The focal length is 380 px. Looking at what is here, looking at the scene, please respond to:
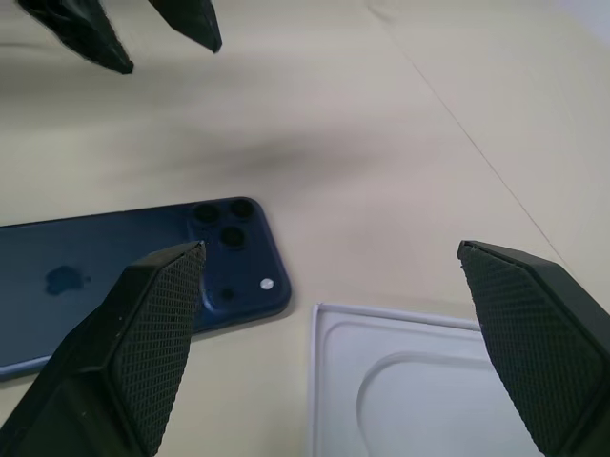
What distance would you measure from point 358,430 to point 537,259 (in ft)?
0.35

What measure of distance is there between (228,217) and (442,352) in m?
0.13

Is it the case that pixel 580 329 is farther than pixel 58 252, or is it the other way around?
pixel 58 252

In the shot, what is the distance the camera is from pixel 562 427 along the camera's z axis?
2.46 inches

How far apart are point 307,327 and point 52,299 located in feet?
0.38

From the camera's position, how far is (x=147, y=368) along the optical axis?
2.60 inches

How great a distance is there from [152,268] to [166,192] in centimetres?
15.2

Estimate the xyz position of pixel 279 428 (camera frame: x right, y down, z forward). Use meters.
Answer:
(-0.008, 0.079, 0.147)

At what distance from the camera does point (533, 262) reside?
7.5 centimetres

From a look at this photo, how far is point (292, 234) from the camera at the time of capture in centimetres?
20.9

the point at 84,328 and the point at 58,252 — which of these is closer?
the point at 84,328

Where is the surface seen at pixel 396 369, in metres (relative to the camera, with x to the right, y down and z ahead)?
(0.043, 0.064, 0.168)

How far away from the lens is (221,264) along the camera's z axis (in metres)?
0.19

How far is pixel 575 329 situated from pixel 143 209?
0.627 feet

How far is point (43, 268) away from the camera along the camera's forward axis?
0.17 meters

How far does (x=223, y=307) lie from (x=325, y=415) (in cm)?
6.5

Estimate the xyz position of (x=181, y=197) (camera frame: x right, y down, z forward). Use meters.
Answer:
(-0.068, -0.018, 0.215)

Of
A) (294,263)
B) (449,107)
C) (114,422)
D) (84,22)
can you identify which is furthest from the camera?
(449,107)

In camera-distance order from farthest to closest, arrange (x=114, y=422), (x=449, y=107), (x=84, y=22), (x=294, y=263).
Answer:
1. (x=449, y=107)
2. (x=294, y=263)
3. (x=84, y=22)
4. (x=114, y=422)

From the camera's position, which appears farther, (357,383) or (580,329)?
(357,383)

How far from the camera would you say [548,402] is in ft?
0.22

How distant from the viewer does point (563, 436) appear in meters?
0.06

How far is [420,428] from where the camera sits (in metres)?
0.15
